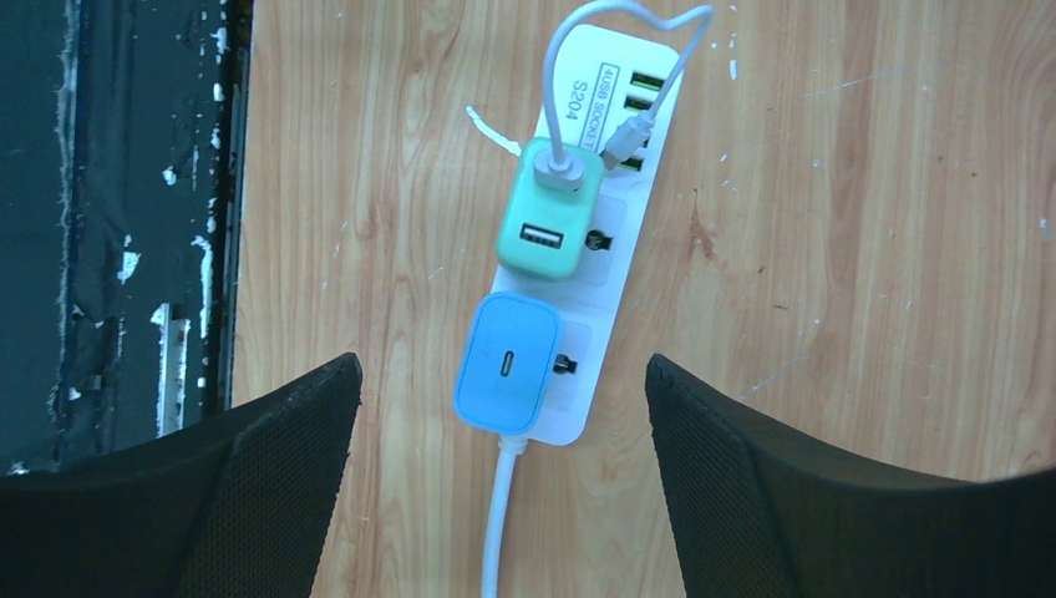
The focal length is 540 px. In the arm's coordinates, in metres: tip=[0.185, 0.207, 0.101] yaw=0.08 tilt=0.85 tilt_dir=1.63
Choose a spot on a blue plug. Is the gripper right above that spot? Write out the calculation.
Blue plug: at (507, 363)
Where the gripper would land: (502, 359)
Gap right in the image ≈ 0.002 m
Gap up in the image ≈ -0.001 m
Image right, in the arm's axes = (cos(yaw), sin(yaw)) = (cos(0.08), sin(0.08)) = (0.997, 0.080)
Image up, in the arm's axes = (-sin(yaw), cos(yaw)) = (-0.080, 0.997)
Move = gap right × image right + gap up × image up = 0.002 × (0.997, 0.080) + (-0.001) × (-0.080, 0.997) = (0.002, -0.001) m
Target = tip + move = (0.185, 0.207) + (0.002, -0.001) = (0.187, 0.206) m
Length of the move = √(0.002² + (-0.001)²) = 0.002 m
Lined up (within 0.02 m)? 0.002 < 0.02, so yes
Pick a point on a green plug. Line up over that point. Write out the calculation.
Green plug: at (549, 227)
Where the gripper would land: (502, 359)
Gap right in the image ≈ 0.014 m
Gap up in the image ≈ 0.040 m
Image right, in the arm's axes = (cos(yaw), sin(yaw)) = (cos(0.08), sin(0.08)) = (0.997, 0.080)
Image up, in the arm's axes = (-sin(yaw), cos(yaw)) = (-0.080, 0.997)
Move = gap right × image right + gap up × image up = 0.014 × (0.997, 0.080) + 0.040 × (-0.080, 0.997) = (0.011, 0.041) m
Target = tip + move = (0.185, 0.207) + (0.011, 0.041) = (0.196, 0.248) m
Length of the move = √(0.011² + 0.041²) = 0.042 m
Lined up already (within 0.02 m)? 0.042 ≥ 0.02, so no
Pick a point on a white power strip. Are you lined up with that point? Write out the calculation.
White power strip: at (603, 293)
Where the gripper would land: (502, 359)
Gap right in the image ≈ 0.038 m
Gap up in the image ≈ 0.020 m
Image right, in the arm's axes = (cos(yaw), sin(yaw)) = (cos(0.08), sin(0.08)) = (0.997, 0.080)
Image up, in the arm's axes = (-sin(yaw), cos(yaw)) = (-0.080, 0.997)
Move = gap right × image right + gap up × image up = 0.038 × (0.997, 0.080) + 0.020 × (-0.080, 0.997) = (0.036, 0.023) m
Target = tip + move = (0.185, 0.207) + (0.036, 0.023) = (0.221, 0.230) m
Length of the move = √(0.036² + 0.023²) = 0.043 m
Lined up (within 0.02 m)? 0.043 ≥ 0.02, so no
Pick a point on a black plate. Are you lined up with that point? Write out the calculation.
Black plate: at (112, 249)
Where the gripper would land: (502, 359)
Gap right in the image ≈ -0.176 m
Gap up in the image ≈ 0.038 m
Image right, in the arm's axes = (cos(yaw), sin(yaw)) = (cos(0.08), sin(0.08)) = (0.997, 0.080)
Image up, in the arm's axes = (-sin(yaw), cos(yaw)) = (-0.080, 0.997)
Move = gap right × image right + gap up × image up = -0.176 × (0.997, 0.080) + 0.038 × (-0.080, 0.997) = (-0.179, 0.024) m
Target = tip + move = (0.185, 0.207) + (-0.179, 0.024) = (0.006, 0.231) m
Length of the move = √((-0.179)² + 0.024²) = 0.181 m
Lined up (within 0.02 m)? 0.181 ≥ 0.02, so no
